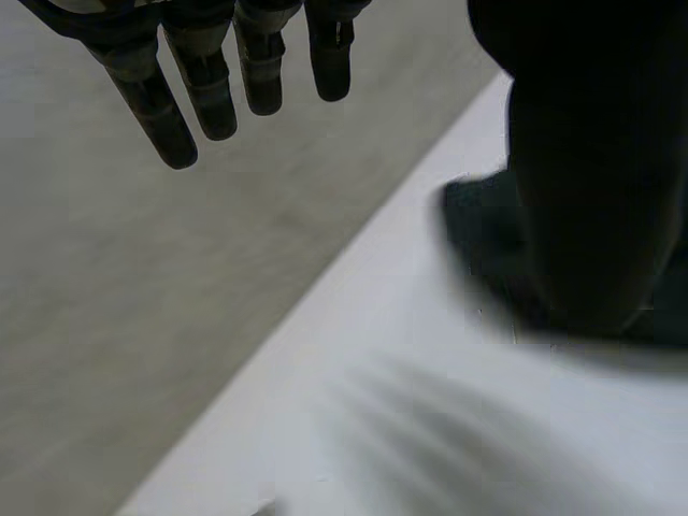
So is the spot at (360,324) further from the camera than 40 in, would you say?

Nope

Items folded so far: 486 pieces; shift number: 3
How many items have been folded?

So far, 486 pieces have been folded.

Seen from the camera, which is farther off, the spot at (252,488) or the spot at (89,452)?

spot at (89,452)

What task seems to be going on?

The robot hand seems to be reaching over a white surface towards something dark, though the exact task isn't clear.

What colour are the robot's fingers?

Black.

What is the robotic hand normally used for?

It is normally used for grasping and handling objects.

